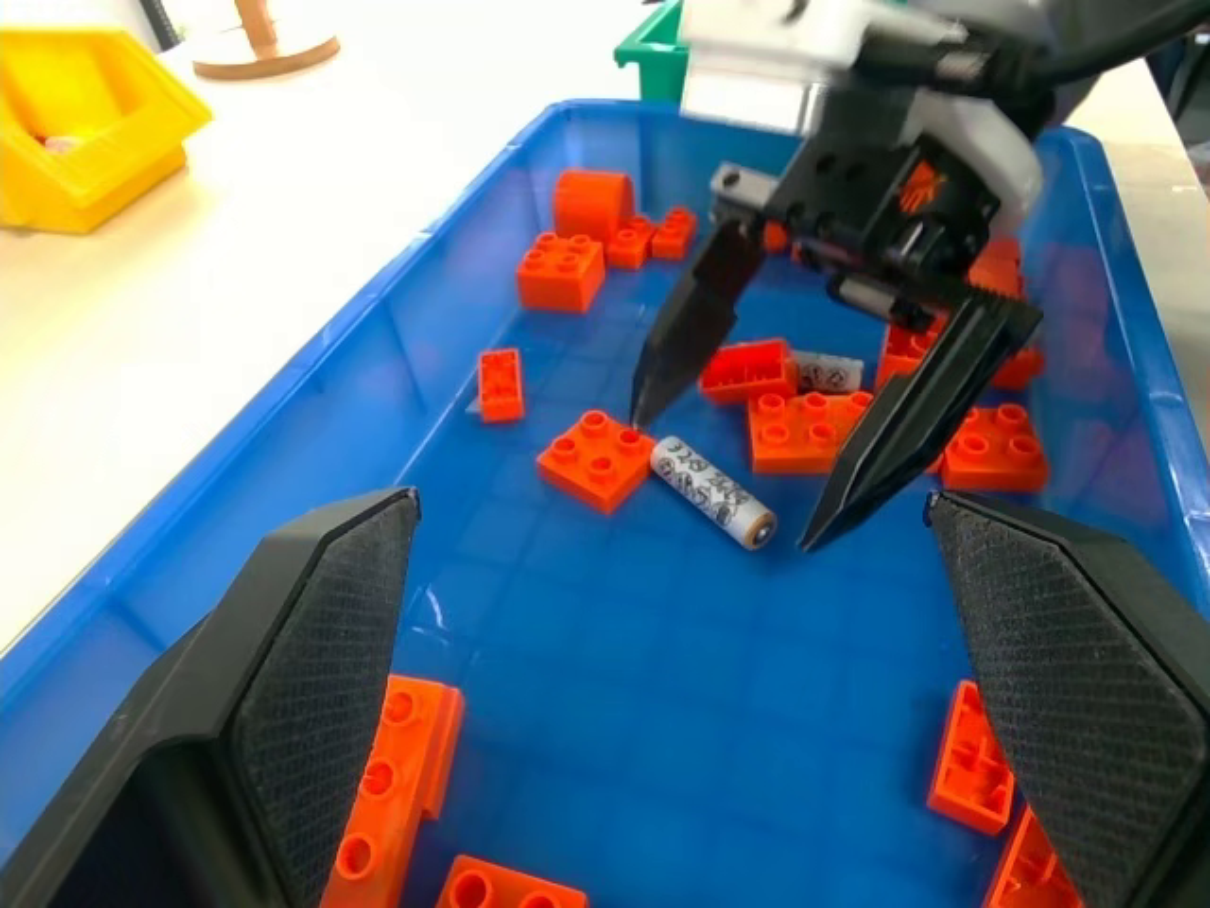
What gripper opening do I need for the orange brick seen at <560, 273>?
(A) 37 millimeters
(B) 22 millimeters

A

